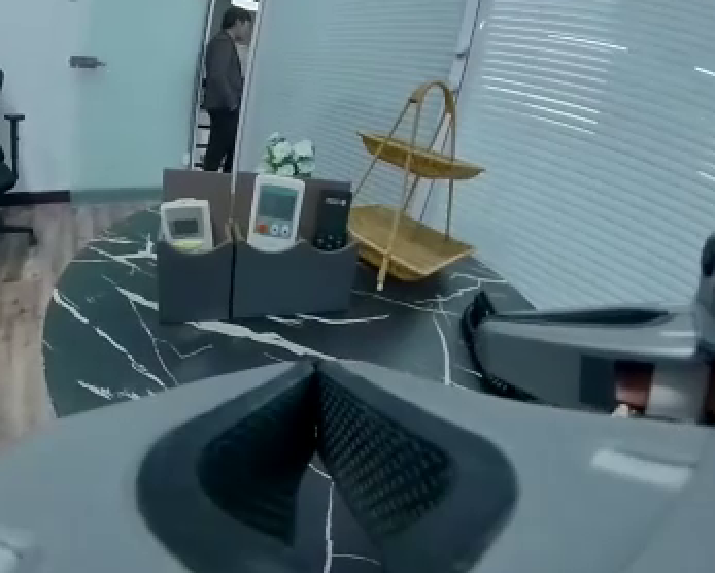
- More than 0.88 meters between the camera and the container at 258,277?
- no
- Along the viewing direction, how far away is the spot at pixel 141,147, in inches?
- 68 inches
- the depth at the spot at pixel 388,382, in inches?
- 4 inches
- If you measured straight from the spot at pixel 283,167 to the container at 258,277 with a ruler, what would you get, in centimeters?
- 29 centimeters
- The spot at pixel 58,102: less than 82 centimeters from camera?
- no
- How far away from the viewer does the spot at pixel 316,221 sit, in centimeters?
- 41 centimeters
